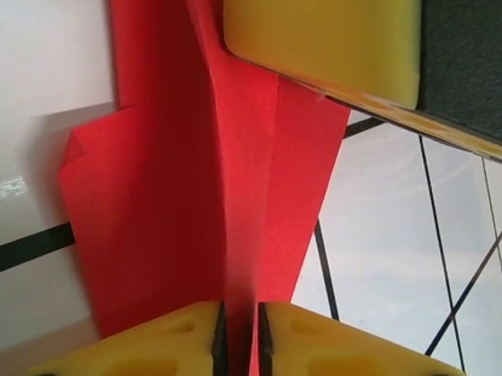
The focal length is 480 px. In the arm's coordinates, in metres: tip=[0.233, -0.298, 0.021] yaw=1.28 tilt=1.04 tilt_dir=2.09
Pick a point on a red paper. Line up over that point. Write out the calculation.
Red paper: pixel (194, 188)
Going straight down, the gripper lands at: (243, 323)
Offset right in the image ≈ -0.005 m
Offset up in the image ≈ 0.028 m
Image right, in the arm's axes = (cos(yaw), sin(yaw)) = (cos(1.28), sin(1.28)) = (0.287, 0.958)
Image up, in the arm's axes = (-sin(yaw), cos(yaw)) = (-0.958, 0.287)
Move = offset right × image right + offset up × image up = -0.005 × (0.287, 0.958) + 0.028 × (-0.958, 0.287) = (-0.028, 0.003) m
Goal = tip + move = (0.233, -0.298) + (-0.028, 0.003) = (0.205, -0.295) m
Distance to move = √((-0.028)² + 0.003²) = 0.028 m
Lined up before the move (within 0.02 m)? 0.028 ≥ 0.02, so no
